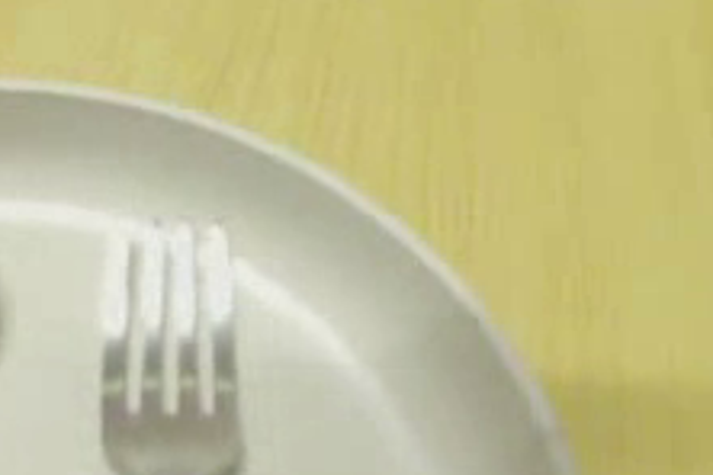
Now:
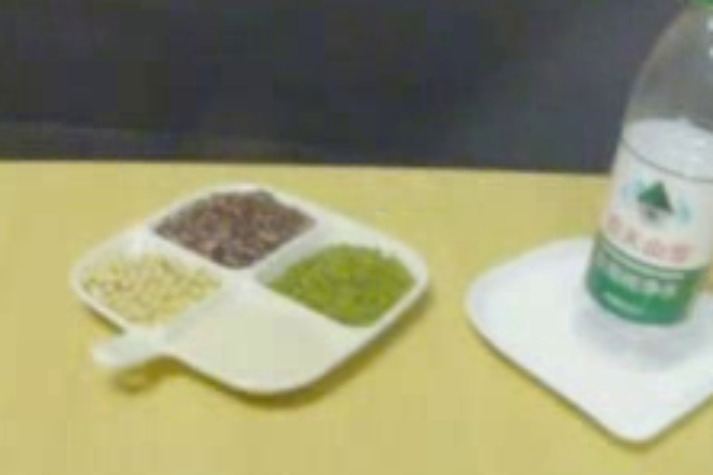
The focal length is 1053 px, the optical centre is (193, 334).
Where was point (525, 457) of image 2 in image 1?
out of view
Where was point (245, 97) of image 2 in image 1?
out of view
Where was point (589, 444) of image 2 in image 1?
out of view
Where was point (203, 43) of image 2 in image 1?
out of view
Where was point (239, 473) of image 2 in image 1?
out of view
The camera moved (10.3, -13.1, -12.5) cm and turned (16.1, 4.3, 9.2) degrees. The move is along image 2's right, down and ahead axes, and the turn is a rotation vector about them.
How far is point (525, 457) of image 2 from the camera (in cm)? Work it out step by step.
Same point in image 1: out of view, so can't triangulate
Depth by eye ≈ 48.2 cm
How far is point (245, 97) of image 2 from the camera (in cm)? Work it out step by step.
Same point in image 1: out of view, so can't triangulate
Depth by eye ≈ 78.4 cm
